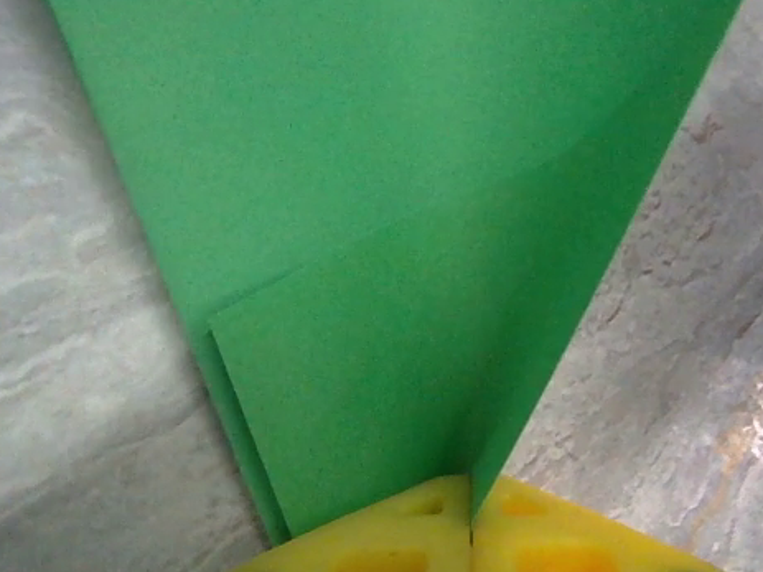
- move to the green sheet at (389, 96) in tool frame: Left 11 millimetres / up 55 millimetres / forward 21 millimetres.
